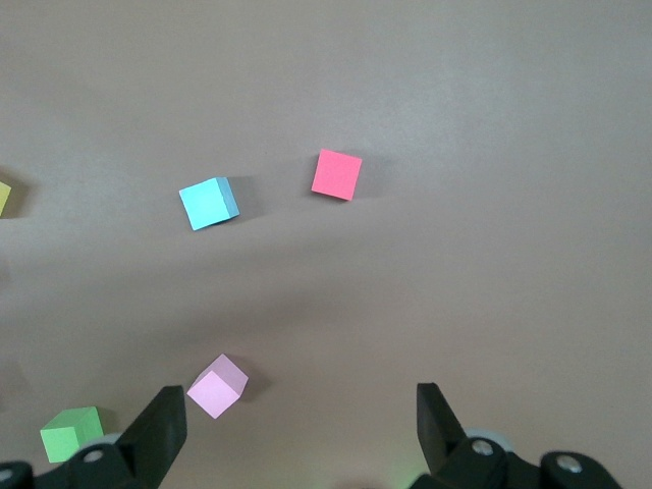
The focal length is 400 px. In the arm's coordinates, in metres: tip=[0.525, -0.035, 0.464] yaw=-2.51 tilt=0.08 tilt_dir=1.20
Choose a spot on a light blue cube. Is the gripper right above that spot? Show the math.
Light blue cube: at (209, 201)
Where the gripper would land: (337, 237)
Offset right in the image: about -0.181 m
Offset up in the image: about 0.061 m
Image right, in the arm's axes = (cos(yaw), sin(yaw)) = (cos(-2.51), sin(-2.51)) = (-0.807, -0.590)
Image up, in the arm's axes = (-sin(yaw), cos(yaw)) = (0.590, -0.807)
Move = offset right * image right + offset up * image up = -0.181 * (-0.807, -0.590) + 0.061 * (0.590, -0.807) = (0.182, 0.058) m
Goal = tip + move = (0.525, -0.035) + (0.182, 0.058) = (0.707, 0.023) m
Distance to move = sqrt(0.182^2 + 0.058^2) = 0.191 m
Lined up (within 0.02 m)? 0.191 >= 0.02, so no
